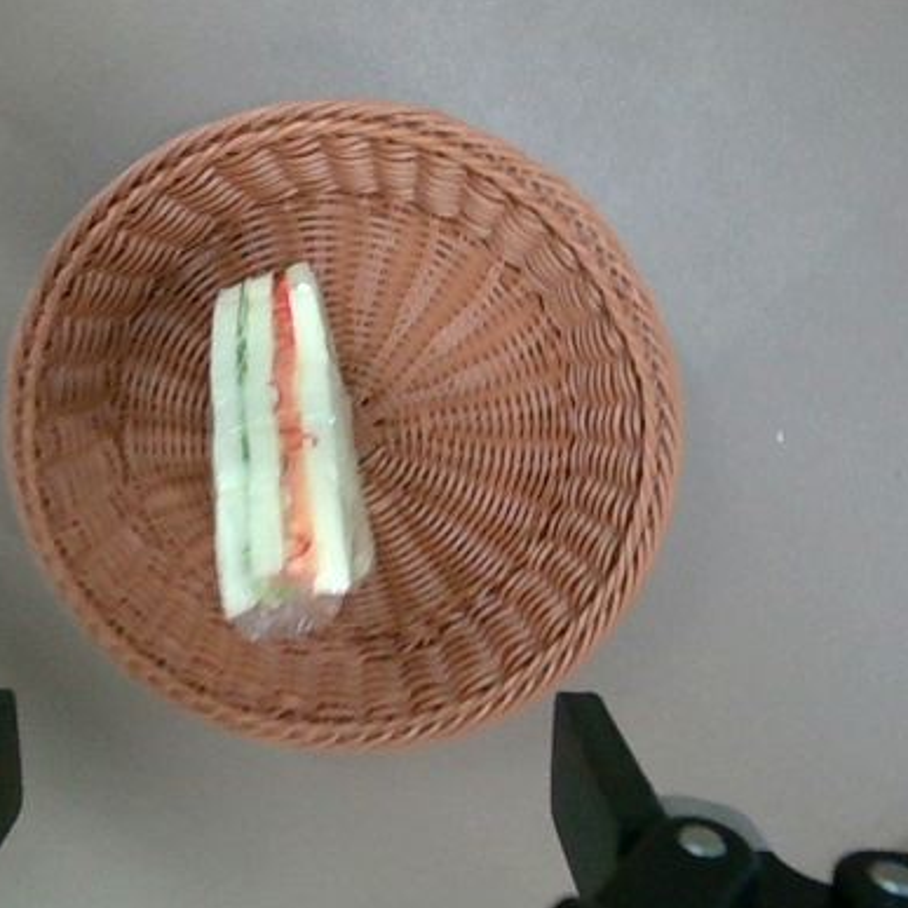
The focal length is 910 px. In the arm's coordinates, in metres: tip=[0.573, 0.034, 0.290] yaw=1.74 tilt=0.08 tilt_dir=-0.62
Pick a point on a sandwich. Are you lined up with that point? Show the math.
Sandwich: at (287, 449)
Spot straight below the gripper: (364, 398)
Gap right in the picture ≈ -0.026 m
Gap up in the picture ≈ -0.005 m
Picture right, in the arm's axes = (cos(yaw), sin(yaw)) = (cos(1.74), sin(1.74)) = (-0.168, 0.986)
Picture up, in the arm's axes = (-sin(yaw), cos(yaw)) = (-0.986, -0.168)
Move = gap right * picture right + gap up * picture up = -0.026 * (-0.168, 0.986) + (-0.005) * (-0.986, -0.168) = (0.009, -0.025) m
Goal = tip + move = (0.573, 0.034) + (0.009, -0.025) = (0.582, 0.009) m
Distance to move = sqrt(0.009^2 + (-0.025)^2) = 0.027 m
Lined up (within 0.02 m)? 0.027 >= 0.02, so no
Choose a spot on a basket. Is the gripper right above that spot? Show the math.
Basket: at (543, 378)
Spot straight below the gripper: (364, 398)
Gap right in the picture ≈ 0.083 m
Gap up in the picture ≈ 0.007 m
Picture right, in the arm's axes = (cos(yaw), sin(yaw)) = (cos(1.74), sin(1.74)) = (-0.168, 0.986)
Picture up, in the arm's axes = (-sin(yaw), cos(yaw)) = (-0.986, -0.168)
Move = gap right * picture right + gap up * picture up = 0.083 * (-0.168, 0.986) + 0.007 * (-0.986, -0.168) = (-0.021, 0.081) m
Goal = tip + move = (0.573, 0.034) + (-0.021, 0.081) = (0.552, 0.115) m
Distance to move = sqrt((-0.021)^2 + 0.081^2) = 0.084 m
Lined up (within 0.02 m)? 0.084 >= 0.02, so no
